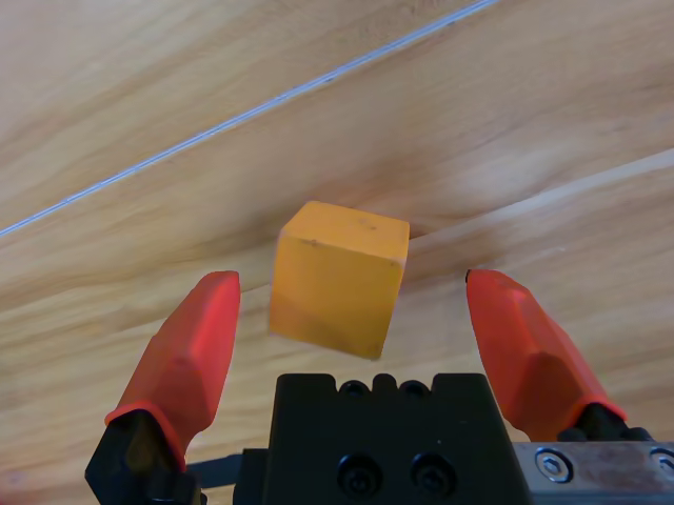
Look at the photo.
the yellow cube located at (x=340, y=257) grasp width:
38mm
